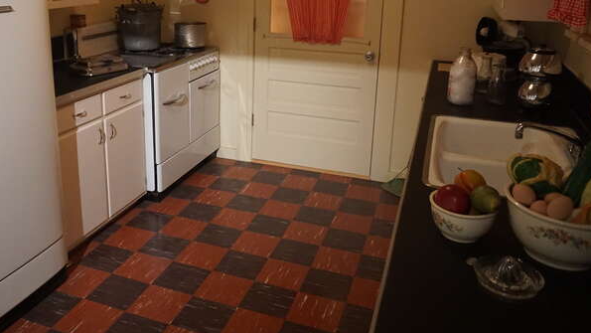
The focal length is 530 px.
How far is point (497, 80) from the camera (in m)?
2.42
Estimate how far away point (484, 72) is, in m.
2.65
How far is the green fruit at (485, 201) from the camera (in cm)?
121.9
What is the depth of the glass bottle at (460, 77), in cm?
246.6
